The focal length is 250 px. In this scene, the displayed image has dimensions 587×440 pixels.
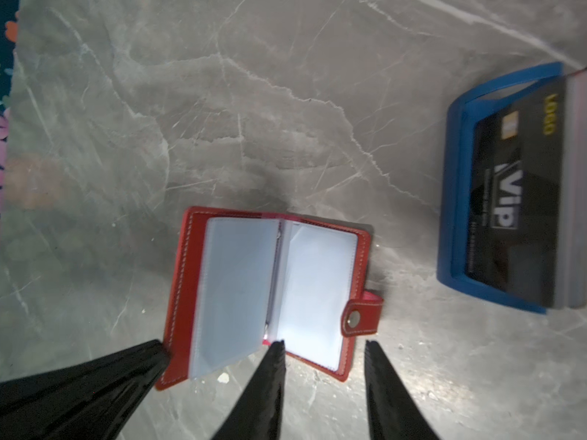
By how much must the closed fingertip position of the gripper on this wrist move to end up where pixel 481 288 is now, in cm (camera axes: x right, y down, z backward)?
(8.8, -1.4, -2.5)

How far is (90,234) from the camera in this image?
34.5 cm

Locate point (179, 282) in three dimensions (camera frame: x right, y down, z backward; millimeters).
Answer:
(-60, 31, -143)

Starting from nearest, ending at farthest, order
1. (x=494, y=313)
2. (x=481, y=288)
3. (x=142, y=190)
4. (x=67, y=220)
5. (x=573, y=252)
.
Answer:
(x=573, y=252)
(x=481, y=288)
(x=494, y=313)
(x=142, y=190)
(x=67, y=220)

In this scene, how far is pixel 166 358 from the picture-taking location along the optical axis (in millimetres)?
143

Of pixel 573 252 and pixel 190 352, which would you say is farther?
pixel 190 352

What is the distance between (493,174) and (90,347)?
0.448m

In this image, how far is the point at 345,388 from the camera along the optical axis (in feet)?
0.615

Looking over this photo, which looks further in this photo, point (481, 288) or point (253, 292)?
point (253, 292)

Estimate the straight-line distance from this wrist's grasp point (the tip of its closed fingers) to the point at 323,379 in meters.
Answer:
0.123

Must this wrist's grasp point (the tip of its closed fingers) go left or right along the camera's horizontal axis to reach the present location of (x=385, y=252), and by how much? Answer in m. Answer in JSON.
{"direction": "right", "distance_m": 0.057}

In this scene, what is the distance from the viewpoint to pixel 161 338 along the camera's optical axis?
281mm

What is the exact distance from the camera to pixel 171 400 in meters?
0.273

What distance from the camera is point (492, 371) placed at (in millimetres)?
142

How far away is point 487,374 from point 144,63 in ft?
1.384

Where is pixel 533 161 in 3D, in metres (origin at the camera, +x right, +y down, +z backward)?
(0.105, -0.024, -0.095)

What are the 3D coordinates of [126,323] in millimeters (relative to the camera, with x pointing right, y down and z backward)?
(-186, 109, -308)

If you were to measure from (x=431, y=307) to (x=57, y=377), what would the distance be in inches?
7.79

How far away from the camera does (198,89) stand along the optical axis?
0.860 feet

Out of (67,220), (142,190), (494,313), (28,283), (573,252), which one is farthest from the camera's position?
(28,283)

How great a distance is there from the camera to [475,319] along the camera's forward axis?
0.146 m

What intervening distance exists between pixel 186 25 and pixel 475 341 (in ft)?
1.223

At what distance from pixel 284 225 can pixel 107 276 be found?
252 mm

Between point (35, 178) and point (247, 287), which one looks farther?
point (35, 178)

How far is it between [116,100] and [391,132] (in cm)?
33.5

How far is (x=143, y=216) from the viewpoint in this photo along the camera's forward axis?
29.8 centimetres

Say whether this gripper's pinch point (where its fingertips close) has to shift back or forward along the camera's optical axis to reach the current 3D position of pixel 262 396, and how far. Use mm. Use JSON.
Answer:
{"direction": "back", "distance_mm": 25}
